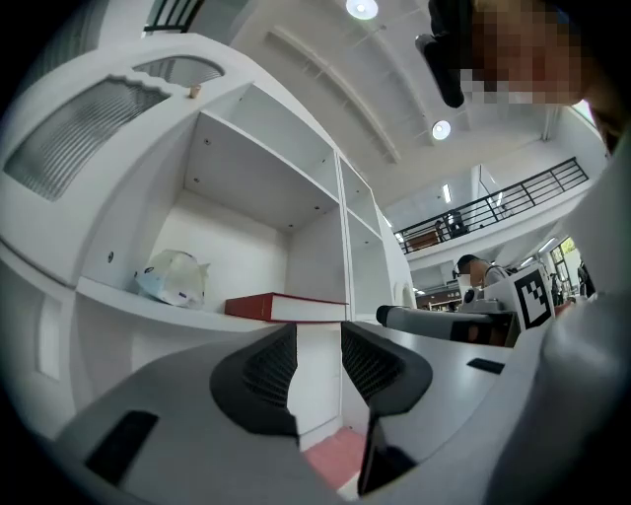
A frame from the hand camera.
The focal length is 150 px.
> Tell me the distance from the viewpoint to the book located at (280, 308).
It's 0.183 m away.
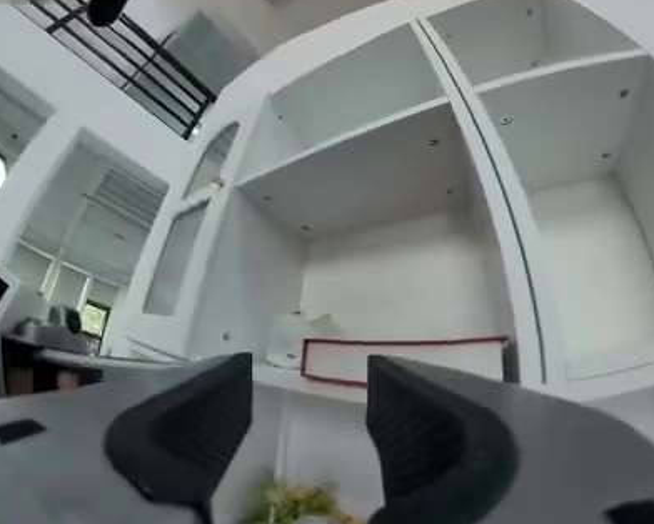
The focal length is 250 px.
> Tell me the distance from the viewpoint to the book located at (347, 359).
It's 0.214 m away.
